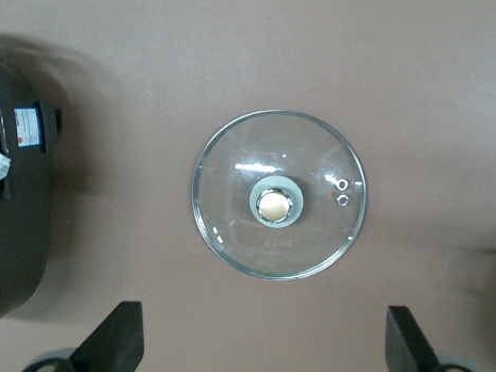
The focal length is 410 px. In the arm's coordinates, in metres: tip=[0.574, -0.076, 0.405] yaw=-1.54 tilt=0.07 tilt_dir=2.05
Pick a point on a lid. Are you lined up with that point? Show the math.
Lid: at (280, 186)
Where the gripper would land: (302, 182)
Error right in the image ~ -0.028 m
Error up in the image ~ 0.000 m
Image right, in the arm's axes = (cos(yaw), sin(yaw)) = (cos(-1.54), sin(-1.54)) = (0.031, -1.000)
Image up, in the arm's axes = (-sin(yaw), cos(yaw)) = (1.000, 0.031)
Move = error right * image right + error up * image up = -0.028 * (0.031, -1.000) + 0.000 * (1.000, 0.031) = (-0.001, 0.028) m
New position = tip + move = (0.574, -0.076) + (-0.001, 0.028) = (0.573, -0.048) m
Length of the move = sqrt((-0.001)**2 + 0.028**2) = 0.028 m
Lined up (within 0.02 m)? 0.028 >= 0.02, so no
